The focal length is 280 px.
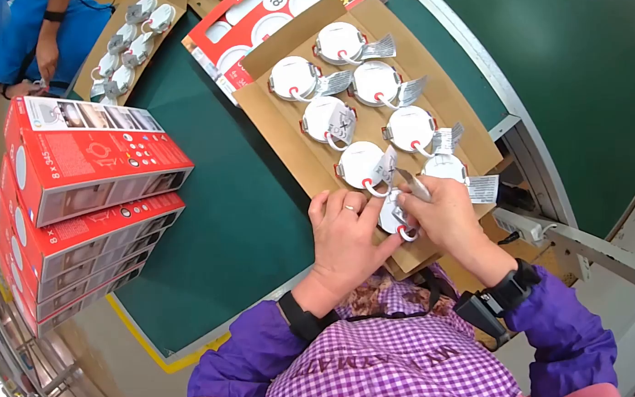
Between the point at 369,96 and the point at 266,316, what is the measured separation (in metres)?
0.304

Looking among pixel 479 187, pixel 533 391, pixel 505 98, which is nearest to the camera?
pixel 533 391

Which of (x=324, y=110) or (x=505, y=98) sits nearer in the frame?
(x=324, y=110)

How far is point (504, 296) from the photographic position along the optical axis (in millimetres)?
236

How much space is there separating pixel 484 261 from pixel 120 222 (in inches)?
18.05

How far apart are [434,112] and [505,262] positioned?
0.726ft

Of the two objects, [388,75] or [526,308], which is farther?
[388,75]

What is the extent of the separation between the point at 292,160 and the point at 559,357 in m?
0.409

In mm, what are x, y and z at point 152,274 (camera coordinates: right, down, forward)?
(-377, 169, 543)

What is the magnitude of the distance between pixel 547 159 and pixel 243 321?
0.596m

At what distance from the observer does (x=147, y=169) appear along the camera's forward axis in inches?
14.03

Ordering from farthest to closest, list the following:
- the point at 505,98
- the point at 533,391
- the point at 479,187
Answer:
the point at 505,98 → the point at 479,187 → the point at 533,391

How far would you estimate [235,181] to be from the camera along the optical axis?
48.6 centimetres

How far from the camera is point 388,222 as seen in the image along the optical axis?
14.41 inches

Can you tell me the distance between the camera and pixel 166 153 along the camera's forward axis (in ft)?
1.408

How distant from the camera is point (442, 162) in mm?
341

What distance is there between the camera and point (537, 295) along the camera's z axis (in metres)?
0.211

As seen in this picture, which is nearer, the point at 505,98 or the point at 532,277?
the point at 532,277

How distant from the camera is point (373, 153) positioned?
359mm

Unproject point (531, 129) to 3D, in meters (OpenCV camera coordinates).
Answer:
(0.398, -0.133, 0.401)

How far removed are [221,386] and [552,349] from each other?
38.4 cm

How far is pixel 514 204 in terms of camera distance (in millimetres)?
688

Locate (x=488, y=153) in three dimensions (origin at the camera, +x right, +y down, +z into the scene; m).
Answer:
(0.242, -0.065, 0.341)
